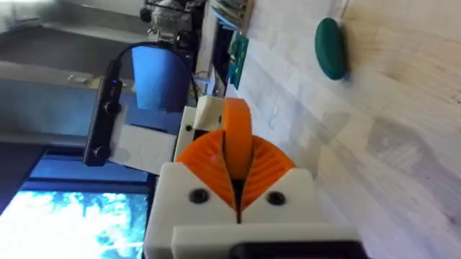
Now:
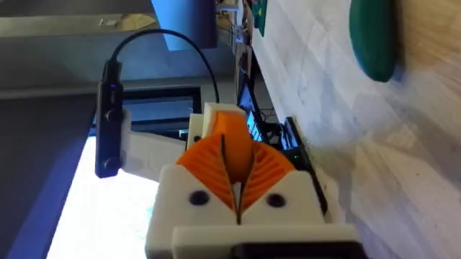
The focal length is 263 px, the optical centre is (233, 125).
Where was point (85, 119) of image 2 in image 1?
[21, 172]
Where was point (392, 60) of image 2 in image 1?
[344, 65]
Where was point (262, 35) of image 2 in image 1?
[236, 88]
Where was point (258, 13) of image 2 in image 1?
[235, 71]
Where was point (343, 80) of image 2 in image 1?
[308, 97]
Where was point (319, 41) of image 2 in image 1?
[289, 76]
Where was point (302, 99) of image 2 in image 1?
[271, 126]
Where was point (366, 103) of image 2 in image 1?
[325, 106]
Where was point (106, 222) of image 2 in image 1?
out of view
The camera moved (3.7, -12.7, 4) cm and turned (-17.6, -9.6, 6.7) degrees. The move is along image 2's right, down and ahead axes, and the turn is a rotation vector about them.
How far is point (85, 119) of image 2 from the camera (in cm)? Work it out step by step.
Same point in image 1: (21, 172)
Lens distortion: small
Without the rotation = (21, 172) rotated by (17.6, 9.6, -6.7) degrees = (90, 109)
Disparity in y = 109 - 119 = -10 px
Pixels from centre = 109 - 125 = -16 px
Depth = (focal length * move down - pixels from centre * move ahead) / disparity = (263 * (-12.7) - (-16) * 4) / (-10) = (-3340.1 - (-64)) / (-10) = -3276.1 / (-10) = 327.6 cm
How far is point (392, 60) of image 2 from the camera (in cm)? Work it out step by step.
Same point in image 1: (344, 65)
Lens distortion: small
Without the rotation = (344, 65) rotated by (17.6, 9.6, -6.7) degrees = (407, -61)
Disparity in y = -61 - 60 = -121 px
Pixels from centre = -61 - 125 = -186 px
Depth = (focal length * move down - pixels from centre * move ahead) / disparity = (263 * (-12.7) - (-186) * 4) / (-121) = (-3340.1 - (-744)) / (-121) = -2596.1 / (-121) = 21.5 cm
